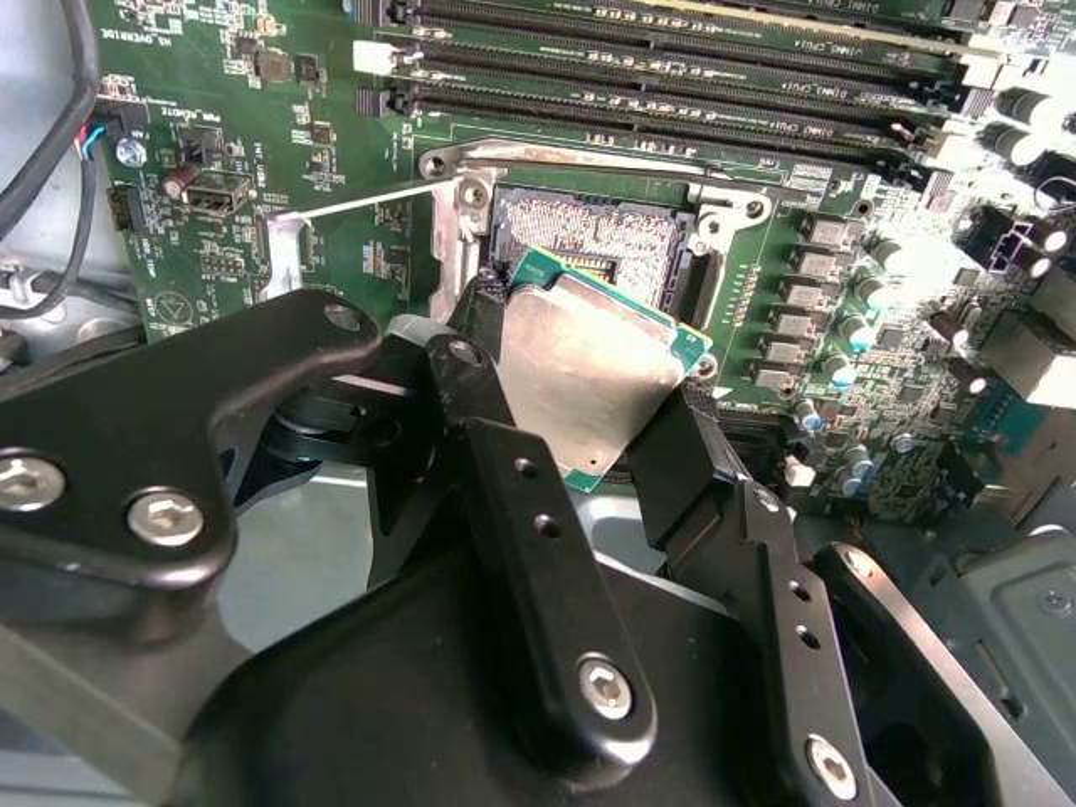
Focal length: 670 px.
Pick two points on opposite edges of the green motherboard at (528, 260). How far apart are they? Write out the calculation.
True size ~ 27.5 cm
Opposite edges: (130, 260), (1026, 260)
Size in pixels = 1026 - 130 = 896 px
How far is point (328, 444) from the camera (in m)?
0.110
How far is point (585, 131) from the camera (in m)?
0.183
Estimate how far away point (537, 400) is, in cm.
14.2
